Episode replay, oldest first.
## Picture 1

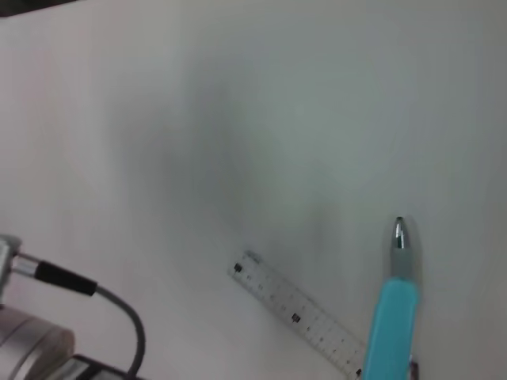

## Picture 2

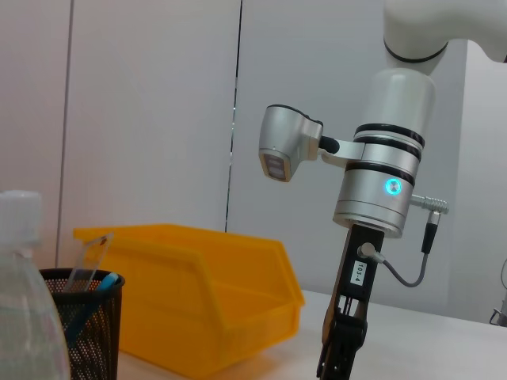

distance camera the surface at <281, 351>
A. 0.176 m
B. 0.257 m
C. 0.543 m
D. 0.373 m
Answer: C
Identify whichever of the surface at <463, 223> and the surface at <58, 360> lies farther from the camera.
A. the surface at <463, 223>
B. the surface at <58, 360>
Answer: A
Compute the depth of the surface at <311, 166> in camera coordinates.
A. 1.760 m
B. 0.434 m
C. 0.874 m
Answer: C
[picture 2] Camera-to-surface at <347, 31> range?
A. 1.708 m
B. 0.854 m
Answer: B
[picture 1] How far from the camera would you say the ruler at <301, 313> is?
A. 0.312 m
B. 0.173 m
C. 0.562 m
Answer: A
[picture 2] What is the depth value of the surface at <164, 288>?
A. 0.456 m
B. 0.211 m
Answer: A
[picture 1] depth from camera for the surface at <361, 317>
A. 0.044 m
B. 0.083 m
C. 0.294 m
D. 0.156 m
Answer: C
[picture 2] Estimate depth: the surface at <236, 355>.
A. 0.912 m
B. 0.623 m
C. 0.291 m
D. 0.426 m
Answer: D
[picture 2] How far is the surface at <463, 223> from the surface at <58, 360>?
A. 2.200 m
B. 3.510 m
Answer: A
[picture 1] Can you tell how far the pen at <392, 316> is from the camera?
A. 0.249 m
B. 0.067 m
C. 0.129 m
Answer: A
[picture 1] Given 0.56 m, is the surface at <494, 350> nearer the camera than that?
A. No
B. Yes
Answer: B
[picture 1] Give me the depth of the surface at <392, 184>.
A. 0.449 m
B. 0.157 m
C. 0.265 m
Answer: C
